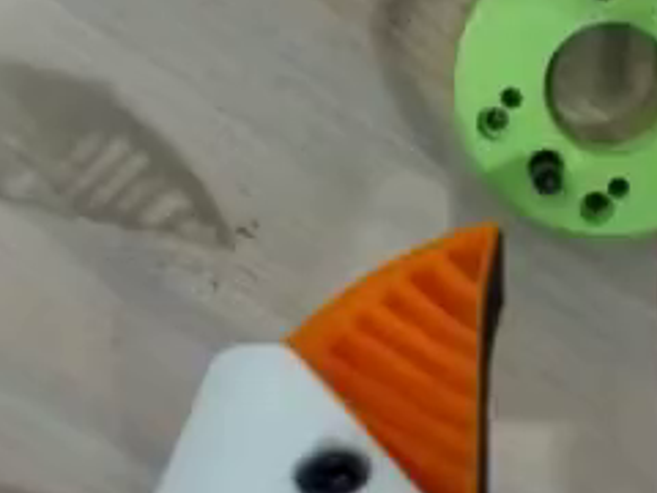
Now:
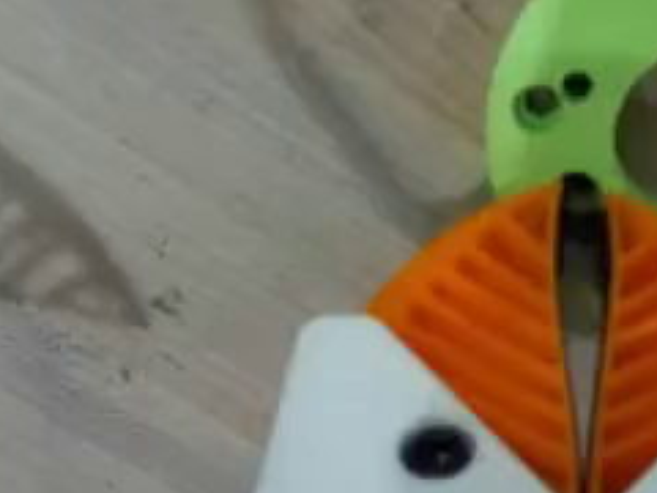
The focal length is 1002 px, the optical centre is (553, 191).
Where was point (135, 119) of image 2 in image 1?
[229, 93]
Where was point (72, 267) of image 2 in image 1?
[180, 203]
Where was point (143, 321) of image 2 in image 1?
[230, 244]
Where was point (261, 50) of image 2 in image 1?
[321, 43]
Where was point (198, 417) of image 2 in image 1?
[267, 317]
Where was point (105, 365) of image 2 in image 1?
[200, 277]
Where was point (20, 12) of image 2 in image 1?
[151, 17]
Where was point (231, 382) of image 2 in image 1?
[293, 289]
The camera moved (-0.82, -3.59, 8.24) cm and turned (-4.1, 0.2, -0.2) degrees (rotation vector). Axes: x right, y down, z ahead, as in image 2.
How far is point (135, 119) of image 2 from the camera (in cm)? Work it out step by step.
In image 1: (229, 93)
Lens distortion: small
With the camera's turn undone = (229, 93) rotated by (4.1, -0.2, 0.2) degrees = (222, 19)
Shift in y = 19 - 119 = -100 px
Pixels from centre = 19 - 191 = -172 px
Depth = (focal length · move down - pixels from centre · move ahead) / shift = (1002 · (-3.59) - (-172) · 8.24) / (-100) = (-3597.18 - (-1417.28)) / (-100) = -2179.9 / (-100) = 21.8 cm
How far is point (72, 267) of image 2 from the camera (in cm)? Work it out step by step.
In image 1: (180, 203)
Lens distortion: small
With the camera's turn undone = (180, 203) rotated by (4.1, -0.2, 0.2) degrees = (175, 130)
Shift in y = 130 - 267 = -137 px
Pixels from centre = 130 - 191 = -61 px
Depth = (focal length · move down - pixels from centre · move ahead) / shift = (1002 · (-3.59) - (-61) · 8.24) / (-137) = (-3597.18 - (-502.64)) / (-137) = -3094.54 / (-137) = 22.6 cm
